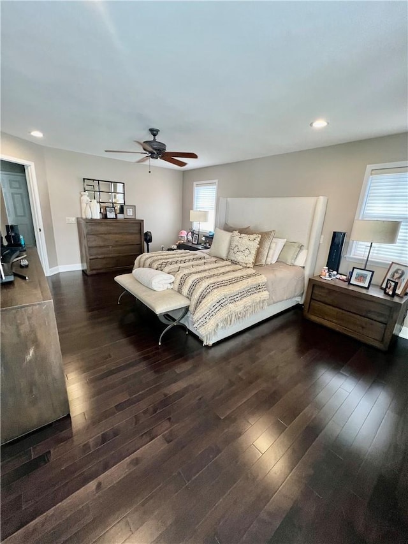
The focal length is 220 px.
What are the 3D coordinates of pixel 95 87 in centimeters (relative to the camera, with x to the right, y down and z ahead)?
(-92, -157, 187)

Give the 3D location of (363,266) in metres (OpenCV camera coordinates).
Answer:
(2.20, -0.08, 3.04)

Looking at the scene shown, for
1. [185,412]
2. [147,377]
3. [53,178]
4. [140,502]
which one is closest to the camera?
[140,502]

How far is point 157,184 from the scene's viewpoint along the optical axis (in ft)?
18.3

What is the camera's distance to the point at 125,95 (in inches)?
78.1

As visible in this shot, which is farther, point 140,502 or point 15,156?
point 15,156

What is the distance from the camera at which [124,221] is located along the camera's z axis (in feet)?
15.4

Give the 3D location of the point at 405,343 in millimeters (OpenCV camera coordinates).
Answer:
(2461, 874, 2686)

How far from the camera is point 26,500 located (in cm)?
110

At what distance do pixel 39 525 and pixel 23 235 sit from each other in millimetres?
5415

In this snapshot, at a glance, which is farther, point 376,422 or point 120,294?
point 120,294

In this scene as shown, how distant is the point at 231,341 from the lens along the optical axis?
8.39 ft

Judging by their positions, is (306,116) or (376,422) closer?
(376,422)

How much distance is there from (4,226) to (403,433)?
485cm

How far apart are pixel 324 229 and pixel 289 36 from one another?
2617 millimetres

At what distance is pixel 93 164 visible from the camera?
459 cm

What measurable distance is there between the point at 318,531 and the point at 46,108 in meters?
3.93

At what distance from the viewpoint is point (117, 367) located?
2.04m

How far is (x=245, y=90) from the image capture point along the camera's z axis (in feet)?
5.97

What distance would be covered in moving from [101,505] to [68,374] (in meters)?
1.11

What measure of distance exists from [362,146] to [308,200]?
2.87 feet

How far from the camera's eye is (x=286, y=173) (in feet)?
12.3

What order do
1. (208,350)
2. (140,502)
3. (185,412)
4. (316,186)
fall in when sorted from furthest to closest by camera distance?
(316,186) → (208,350) → (185,412) → (140,502)
